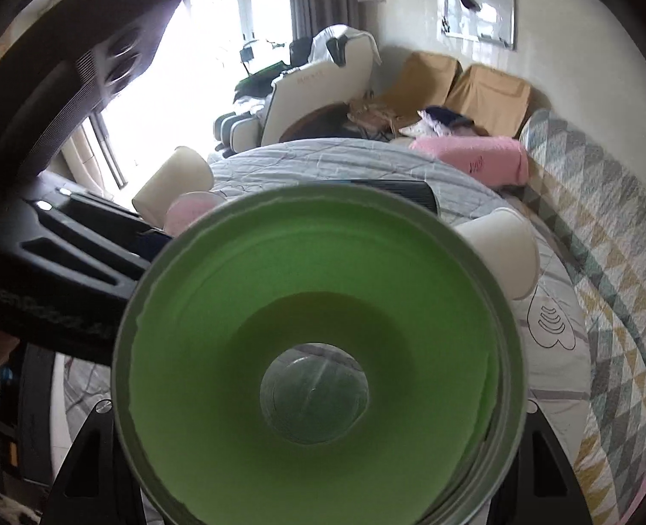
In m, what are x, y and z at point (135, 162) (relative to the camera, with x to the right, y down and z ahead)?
(-2.060, -1.147, 2.235)

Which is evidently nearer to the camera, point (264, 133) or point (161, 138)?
point (264, 133)

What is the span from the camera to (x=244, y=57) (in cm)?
150.7

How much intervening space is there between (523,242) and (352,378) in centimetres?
14.4

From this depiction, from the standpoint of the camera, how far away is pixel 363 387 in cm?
14.8

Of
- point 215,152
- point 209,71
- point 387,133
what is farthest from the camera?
point 209,71

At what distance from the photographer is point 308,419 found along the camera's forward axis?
0.444 ft

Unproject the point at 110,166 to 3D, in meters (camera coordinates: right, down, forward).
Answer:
(-2.019, -0.960, 1.792)

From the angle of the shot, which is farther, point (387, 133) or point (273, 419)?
point (387, 133)

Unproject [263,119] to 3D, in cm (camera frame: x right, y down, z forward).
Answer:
(-35.8, -88.5, 142.2)

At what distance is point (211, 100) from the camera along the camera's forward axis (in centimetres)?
213.4

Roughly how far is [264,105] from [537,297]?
65.07 inches

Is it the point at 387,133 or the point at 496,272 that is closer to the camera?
the point at 496,272

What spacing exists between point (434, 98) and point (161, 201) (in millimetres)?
1780

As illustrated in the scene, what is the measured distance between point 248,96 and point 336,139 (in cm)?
184.4

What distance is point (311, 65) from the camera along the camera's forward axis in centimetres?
133.3

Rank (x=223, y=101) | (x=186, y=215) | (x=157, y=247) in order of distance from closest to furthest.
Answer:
(x=157, y=247) < (x=186, y=215) < (x=223, y=101)

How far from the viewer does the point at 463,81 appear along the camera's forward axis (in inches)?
44.17

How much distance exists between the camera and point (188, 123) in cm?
222.8

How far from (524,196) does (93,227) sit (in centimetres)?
130.1

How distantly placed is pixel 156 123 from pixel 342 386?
3008 millimetres

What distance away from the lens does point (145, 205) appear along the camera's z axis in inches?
9.26

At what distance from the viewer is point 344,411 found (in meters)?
0.138
